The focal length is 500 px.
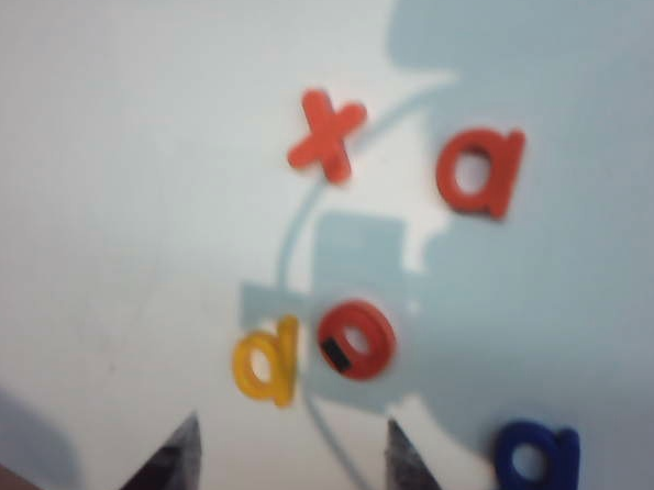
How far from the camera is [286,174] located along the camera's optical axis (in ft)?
0.53

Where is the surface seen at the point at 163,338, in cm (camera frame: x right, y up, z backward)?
(-6.3, -3.6, -19.7)

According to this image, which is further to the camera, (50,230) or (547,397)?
(50,230)

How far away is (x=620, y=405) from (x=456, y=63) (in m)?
0.10

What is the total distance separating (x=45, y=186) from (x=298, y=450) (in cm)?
14.4

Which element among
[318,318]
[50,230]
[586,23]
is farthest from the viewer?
[50,230]

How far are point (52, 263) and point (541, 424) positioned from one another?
19.4 cm

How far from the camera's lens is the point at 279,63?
15.3 cm

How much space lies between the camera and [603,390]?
0.445 ft

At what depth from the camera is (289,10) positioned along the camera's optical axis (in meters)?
0.15

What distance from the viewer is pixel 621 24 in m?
0.12

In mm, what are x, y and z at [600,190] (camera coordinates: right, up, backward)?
(69, 14, -126)

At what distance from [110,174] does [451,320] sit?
134 mm

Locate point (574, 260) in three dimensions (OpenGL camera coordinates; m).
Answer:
(0.066, -0.004, -0.132)

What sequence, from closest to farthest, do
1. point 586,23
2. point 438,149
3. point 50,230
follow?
point 586,23 → point 438,149 → point 50,230

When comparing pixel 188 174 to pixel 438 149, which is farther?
pixel 188 174

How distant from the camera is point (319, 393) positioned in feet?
0.57

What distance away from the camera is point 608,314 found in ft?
0.43

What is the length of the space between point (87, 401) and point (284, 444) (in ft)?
0.32

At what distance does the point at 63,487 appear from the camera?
9.53 inches

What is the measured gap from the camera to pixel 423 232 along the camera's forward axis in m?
0.15

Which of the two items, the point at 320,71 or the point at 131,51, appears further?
the point at 131,51

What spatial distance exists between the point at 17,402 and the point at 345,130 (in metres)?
0.21
